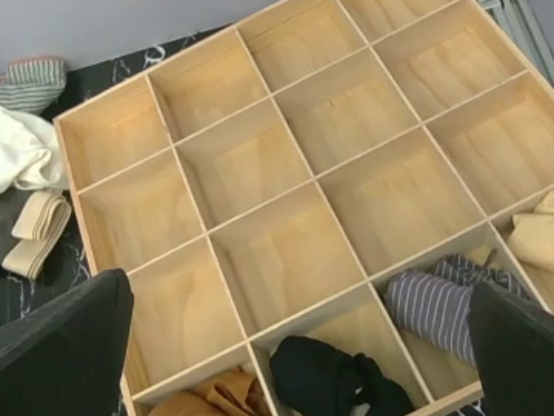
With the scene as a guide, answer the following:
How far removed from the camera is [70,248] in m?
0.643

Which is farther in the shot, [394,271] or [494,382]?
[394,271]

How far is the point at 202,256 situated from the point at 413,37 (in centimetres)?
30.3

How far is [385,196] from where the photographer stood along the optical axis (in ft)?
1.843

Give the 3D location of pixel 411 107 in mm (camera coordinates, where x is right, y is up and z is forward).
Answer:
(122, 91, 544)

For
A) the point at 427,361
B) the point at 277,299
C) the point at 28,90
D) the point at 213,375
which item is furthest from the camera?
the point at 28,90

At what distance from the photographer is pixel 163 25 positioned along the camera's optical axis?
72.4cm

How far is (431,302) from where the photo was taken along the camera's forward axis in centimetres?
46.2

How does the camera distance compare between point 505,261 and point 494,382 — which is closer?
point 494,382

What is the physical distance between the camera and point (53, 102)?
2.454 feet

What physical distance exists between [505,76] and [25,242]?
1.680 ft

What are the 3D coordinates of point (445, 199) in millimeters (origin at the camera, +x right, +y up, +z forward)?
(154, 8, 544)

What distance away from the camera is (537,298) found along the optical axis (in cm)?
44.0

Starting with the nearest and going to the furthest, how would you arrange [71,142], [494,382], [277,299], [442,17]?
[494,382] < [277,299] < [442,17] < [71,142]

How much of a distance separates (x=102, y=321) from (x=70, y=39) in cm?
67.0

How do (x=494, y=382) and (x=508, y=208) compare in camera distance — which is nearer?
(x=494, y=382)

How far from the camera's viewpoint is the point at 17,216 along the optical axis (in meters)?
0.648

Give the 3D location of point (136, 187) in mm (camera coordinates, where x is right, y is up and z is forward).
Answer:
(-145, 21, 632)

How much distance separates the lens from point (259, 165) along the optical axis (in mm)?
618

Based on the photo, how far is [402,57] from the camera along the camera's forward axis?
2.029 feet

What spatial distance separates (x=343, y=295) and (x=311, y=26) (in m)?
0.338

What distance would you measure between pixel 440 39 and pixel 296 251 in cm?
27.0

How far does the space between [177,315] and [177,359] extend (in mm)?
42
